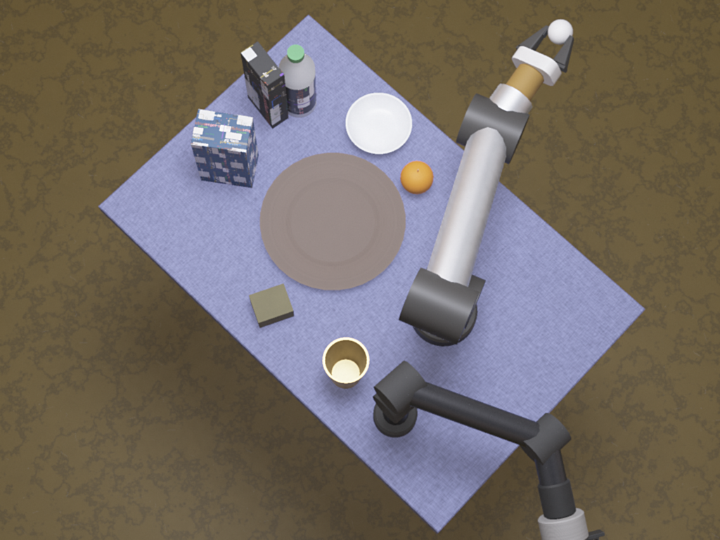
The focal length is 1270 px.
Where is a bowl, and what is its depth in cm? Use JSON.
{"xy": [378, 123], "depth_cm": 239.3}
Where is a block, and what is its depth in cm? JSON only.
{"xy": [271, 305], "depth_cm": 224.8}
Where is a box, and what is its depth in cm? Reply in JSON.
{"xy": [265, 84], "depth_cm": 221.8}
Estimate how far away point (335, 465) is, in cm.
309.6
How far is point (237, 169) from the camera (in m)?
2.272
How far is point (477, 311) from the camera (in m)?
2.289
